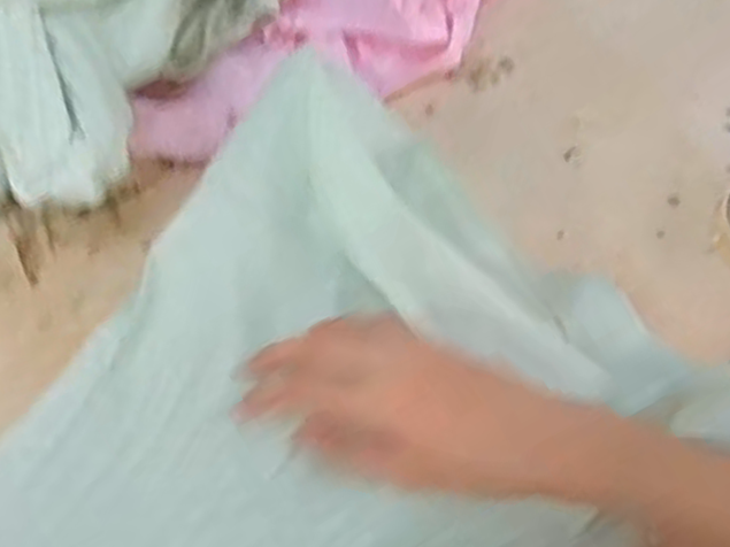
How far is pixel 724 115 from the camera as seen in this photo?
0.58 meters

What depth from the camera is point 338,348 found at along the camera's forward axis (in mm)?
362

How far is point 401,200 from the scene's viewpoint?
1.367 feet

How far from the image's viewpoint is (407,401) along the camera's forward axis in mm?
345

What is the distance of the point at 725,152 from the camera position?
1.824 feet

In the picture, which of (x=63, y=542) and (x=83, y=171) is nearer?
(x=63, y=542)

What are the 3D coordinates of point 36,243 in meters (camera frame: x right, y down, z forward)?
(-0.211, -0.016, 0.554)

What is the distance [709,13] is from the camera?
61.1cm

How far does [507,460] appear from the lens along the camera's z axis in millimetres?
340

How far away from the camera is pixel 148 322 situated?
0.45 meters

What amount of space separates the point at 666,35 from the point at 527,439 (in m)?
0.41

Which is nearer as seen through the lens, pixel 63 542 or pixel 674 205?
pixel 63 542

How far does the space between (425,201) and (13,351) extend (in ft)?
0.88

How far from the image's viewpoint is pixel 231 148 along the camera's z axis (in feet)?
1.54

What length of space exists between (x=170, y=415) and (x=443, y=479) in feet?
0.54

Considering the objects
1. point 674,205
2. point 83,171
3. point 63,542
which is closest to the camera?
point 63,542

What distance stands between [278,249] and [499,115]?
9.14 inches

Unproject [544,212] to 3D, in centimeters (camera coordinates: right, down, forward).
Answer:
(12.3, -4.0, 53.1)

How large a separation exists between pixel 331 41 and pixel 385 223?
0.24 metres

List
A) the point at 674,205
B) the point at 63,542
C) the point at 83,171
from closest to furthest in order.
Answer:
the point at 63,542
the point at 83,171
the point at 674,205

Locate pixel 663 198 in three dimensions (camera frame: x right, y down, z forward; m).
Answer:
(0.207, -0.051, 0.534)

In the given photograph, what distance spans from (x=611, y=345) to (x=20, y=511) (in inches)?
13.00
